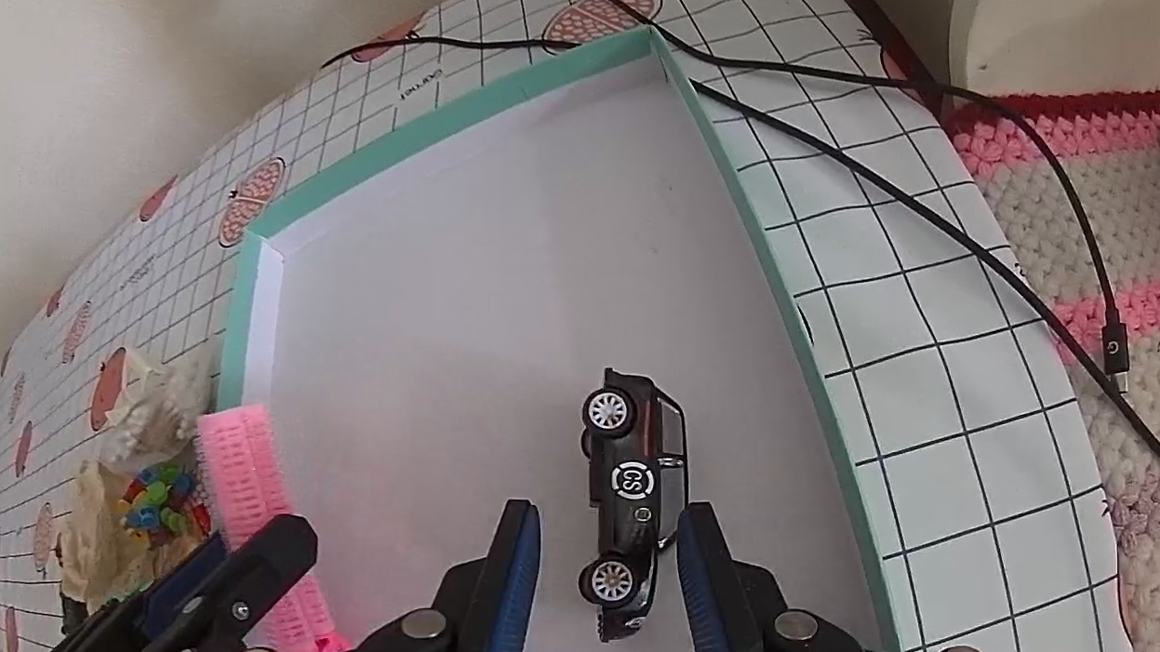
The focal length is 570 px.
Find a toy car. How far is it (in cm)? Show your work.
Location: (634, 447)
Opposite edges: (631, 634), (636, 374)
Apparent size = √((636 − 631)² + (634 − 374)²) = 260 px
Real size ≈ 6.7 cm
Distance = focal length × real size ÷ apparent size = 570 × 6.7 ÷ 260 = 14.7 cm
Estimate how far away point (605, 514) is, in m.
0.139
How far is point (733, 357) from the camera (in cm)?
17.6
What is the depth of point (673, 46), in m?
0.243
